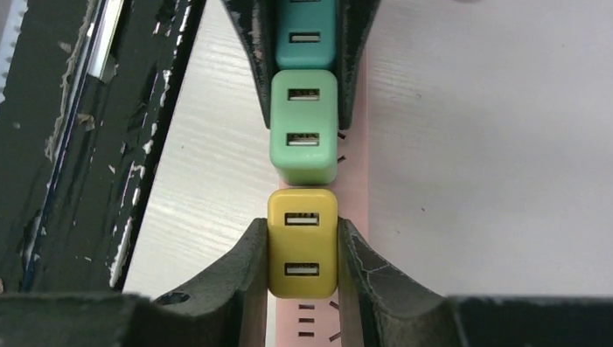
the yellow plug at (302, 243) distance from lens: 13.4 cm
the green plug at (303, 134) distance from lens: 14.5 cm
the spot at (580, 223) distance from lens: 22.2 cm
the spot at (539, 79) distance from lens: 23.0 cm
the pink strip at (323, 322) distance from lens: 17.7 cm
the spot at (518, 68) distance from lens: 23.2 cm
